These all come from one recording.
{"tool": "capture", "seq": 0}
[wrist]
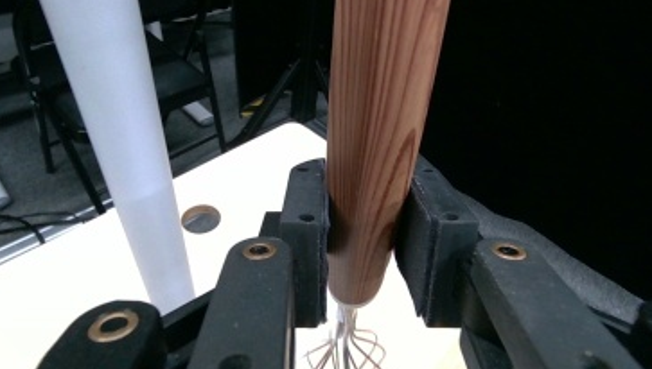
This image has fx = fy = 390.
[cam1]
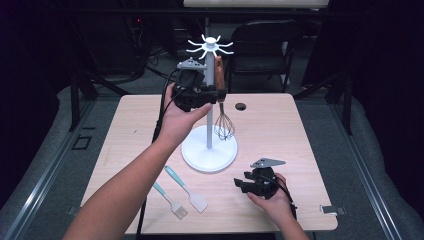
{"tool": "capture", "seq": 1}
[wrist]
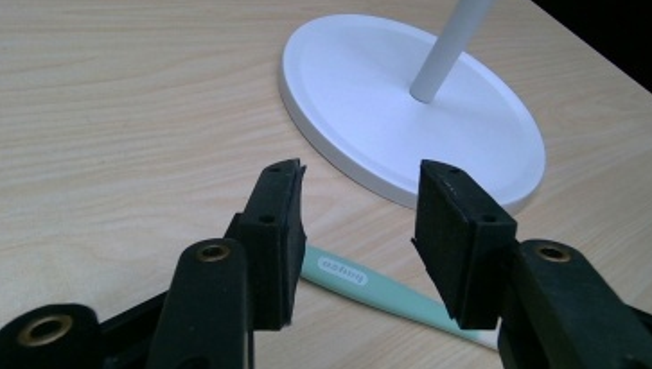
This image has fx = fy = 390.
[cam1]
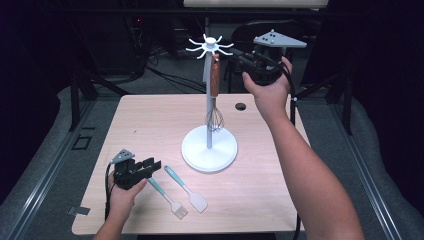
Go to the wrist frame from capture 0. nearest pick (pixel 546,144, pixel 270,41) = pixel 546,144
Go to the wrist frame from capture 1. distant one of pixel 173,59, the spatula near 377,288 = pixel 173,59
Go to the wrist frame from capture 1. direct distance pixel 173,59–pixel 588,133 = 36 centimeters
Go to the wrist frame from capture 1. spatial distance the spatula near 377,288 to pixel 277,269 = 11 centimeters
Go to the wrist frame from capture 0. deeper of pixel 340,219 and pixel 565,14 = pixel 565,14
